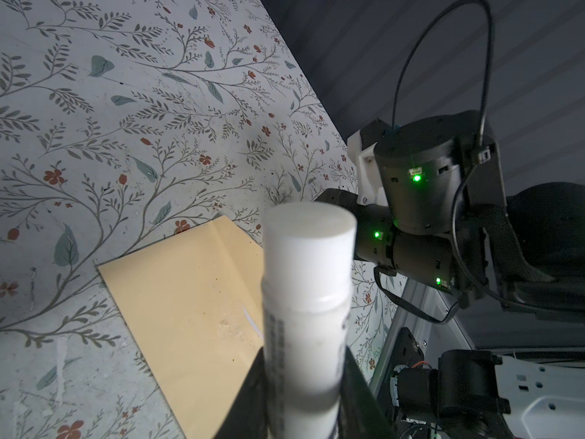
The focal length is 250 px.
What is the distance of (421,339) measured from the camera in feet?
1.555

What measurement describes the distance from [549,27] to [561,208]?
14.69 inches

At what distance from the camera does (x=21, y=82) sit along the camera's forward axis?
225 mm

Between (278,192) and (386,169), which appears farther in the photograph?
(278,192)

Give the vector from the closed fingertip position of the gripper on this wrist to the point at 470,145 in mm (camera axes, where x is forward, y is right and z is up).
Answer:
(45, 101, 91)

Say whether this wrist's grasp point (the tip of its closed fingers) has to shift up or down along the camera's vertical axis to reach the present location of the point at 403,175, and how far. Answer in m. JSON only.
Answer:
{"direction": "up", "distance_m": 0.077}

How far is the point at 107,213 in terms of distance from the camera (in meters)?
0.231

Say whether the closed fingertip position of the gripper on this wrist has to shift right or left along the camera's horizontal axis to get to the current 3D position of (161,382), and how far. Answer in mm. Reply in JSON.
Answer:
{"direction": "left", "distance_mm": 113}

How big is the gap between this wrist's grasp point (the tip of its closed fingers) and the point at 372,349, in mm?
345

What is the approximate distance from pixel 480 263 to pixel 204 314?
0.804 ft

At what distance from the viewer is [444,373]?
0.315 meters

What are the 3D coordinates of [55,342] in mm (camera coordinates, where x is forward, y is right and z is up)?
(184, -170, -83)

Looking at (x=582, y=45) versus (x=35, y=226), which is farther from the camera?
(x=582, y=45)

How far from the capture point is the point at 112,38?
29.1 cm

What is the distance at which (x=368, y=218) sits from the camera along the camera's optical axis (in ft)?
0.792

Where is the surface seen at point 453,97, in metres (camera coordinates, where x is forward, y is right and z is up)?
(0.440, 0.296, 0.209)

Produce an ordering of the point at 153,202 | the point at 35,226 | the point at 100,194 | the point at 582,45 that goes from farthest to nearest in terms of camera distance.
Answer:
the point at 582,45 > the point at 153,202 > the point at 100,194 > the point at 35,226

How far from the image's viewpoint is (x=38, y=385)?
0.567 feet

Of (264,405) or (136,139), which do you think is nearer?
(264,405)

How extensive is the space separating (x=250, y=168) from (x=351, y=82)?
1.115ft

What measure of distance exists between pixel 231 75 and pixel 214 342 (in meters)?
0.359

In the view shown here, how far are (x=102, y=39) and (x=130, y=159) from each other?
140 millimetres

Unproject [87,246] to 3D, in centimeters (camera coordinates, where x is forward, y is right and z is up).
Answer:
(21.4, -17.2, -2.1)

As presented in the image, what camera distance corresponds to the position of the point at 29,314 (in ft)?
0.595

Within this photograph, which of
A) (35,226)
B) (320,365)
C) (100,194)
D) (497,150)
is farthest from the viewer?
(100,194)

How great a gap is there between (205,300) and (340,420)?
207mm

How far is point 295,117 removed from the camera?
464mm
